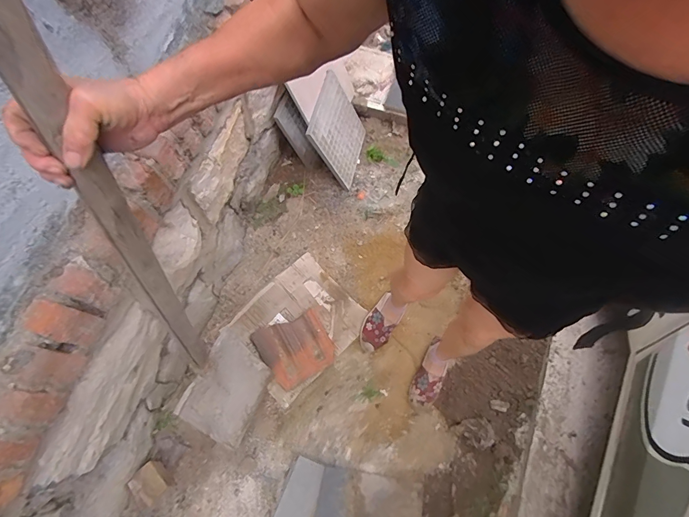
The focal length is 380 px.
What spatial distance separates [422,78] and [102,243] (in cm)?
67.2

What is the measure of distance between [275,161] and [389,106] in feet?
1.816

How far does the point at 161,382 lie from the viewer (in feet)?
3.421

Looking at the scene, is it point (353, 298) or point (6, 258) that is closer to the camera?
point (6, 258)

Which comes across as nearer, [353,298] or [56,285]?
[56,285]

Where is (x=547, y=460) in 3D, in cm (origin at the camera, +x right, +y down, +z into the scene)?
(62.6, 62.5, 116.8)

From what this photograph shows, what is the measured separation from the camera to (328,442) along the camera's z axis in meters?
1.176

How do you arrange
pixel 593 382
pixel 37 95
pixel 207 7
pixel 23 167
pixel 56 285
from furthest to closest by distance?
pixel 593 382, pixel 207 7, pixel 56 285, pixel 23 167, pixel 37 95

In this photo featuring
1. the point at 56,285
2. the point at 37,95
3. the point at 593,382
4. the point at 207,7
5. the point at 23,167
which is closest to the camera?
the point at 37,95

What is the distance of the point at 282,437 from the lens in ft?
3.749

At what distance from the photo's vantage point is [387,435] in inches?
45.53

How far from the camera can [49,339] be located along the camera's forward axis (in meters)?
0.639

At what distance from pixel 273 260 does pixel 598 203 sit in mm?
1189

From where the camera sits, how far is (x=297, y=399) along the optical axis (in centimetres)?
118.8

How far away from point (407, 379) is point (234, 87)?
1.076 metres

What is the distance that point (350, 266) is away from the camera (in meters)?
1.382

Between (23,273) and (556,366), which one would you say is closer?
(23,273)

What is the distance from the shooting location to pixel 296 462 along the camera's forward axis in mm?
1113

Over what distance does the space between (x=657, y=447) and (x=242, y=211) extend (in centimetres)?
127.3

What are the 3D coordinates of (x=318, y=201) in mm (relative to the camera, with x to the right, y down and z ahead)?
(-103, -224, 1476)

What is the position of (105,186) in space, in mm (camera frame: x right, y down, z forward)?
(-239, -72, 377)

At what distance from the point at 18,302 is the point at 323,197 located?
3.359ft

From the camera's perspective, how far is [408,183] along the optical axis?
1.542 meters
